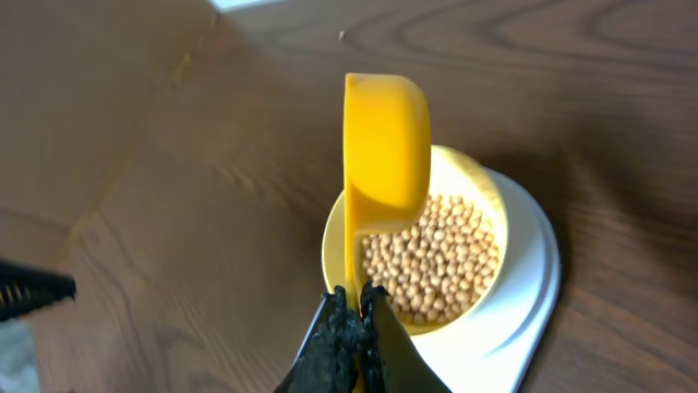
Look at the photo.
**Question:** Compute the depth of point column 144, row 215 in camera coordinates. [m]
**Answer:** approx. 0.618 m

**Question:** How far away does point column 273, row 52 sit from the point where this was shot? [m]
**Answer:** approx. 0.599 m

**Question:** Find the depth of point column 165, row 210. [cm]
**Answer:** approx. 58.3 cm

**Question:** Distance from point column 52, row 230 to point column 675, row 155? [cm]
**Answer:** approx. 99.7 cm

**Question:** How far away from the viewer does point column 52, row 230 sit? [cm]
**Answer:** approx. 75.3 cm

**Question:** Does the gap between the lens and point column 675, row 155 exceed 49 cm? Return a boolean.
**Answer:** false

